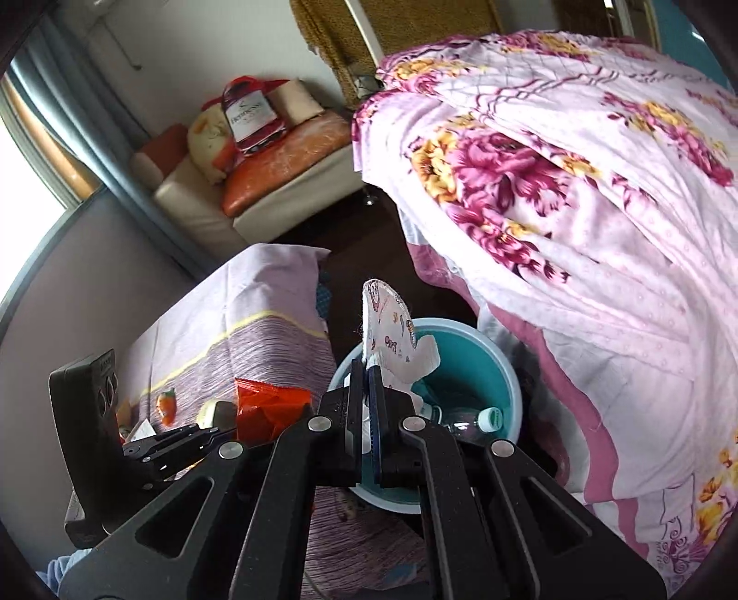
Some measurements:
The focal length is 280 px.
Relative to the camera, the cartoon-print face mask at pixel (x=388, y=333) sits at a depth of fifteen centimetres.
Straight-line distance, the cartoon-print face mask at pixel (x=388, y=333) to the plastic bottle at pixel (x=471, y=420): twenty-nine centimetres.
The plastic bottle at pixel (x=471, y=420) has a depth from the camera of thirty-five centimetres.
